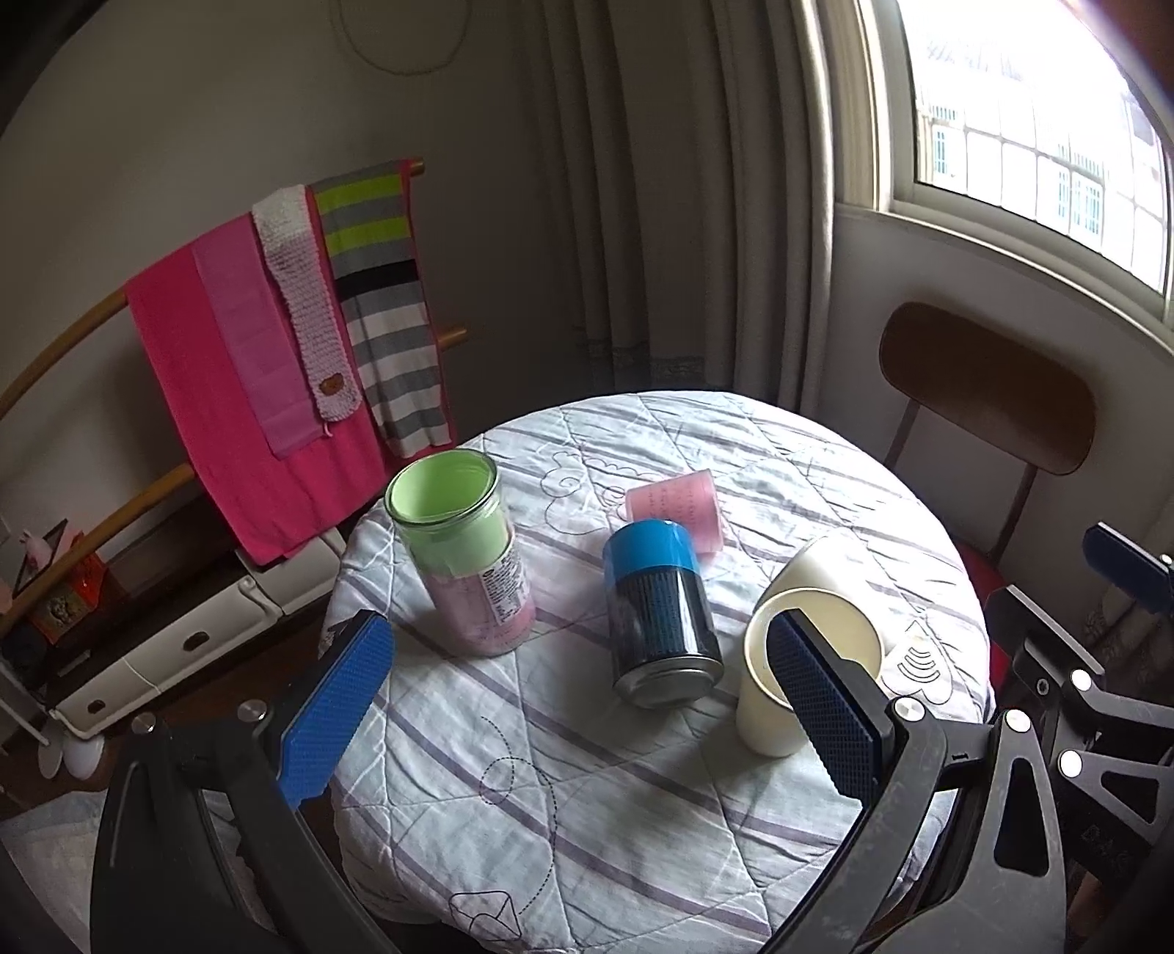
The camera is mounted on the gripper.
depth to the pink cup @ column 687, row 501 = 31 cm
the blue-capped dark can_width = 6 cm
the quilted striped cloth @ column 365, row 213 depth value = 78 cm
